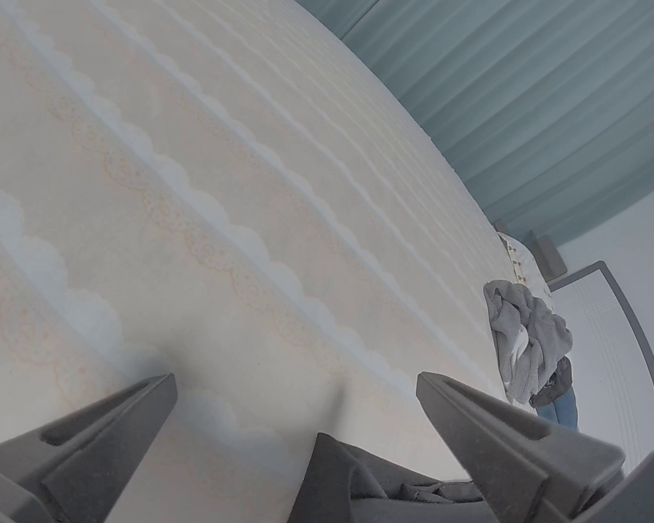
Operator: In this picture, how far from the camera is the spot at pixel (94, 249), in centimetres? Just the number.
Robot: 7.9
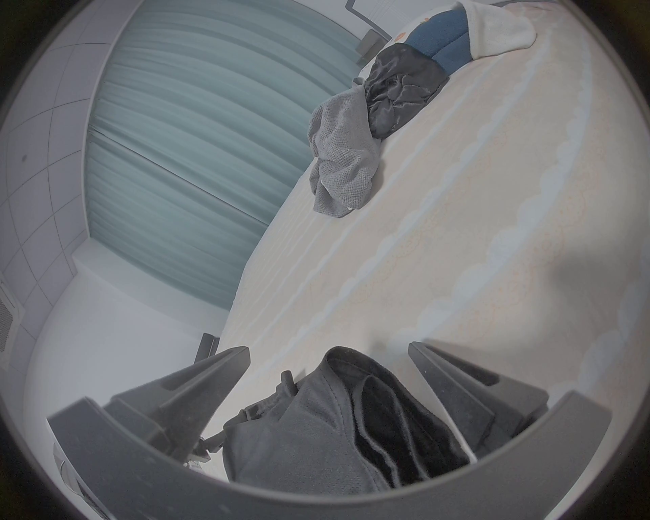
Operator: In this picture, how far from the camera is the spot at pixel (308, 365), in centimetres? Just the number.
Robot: 16.8
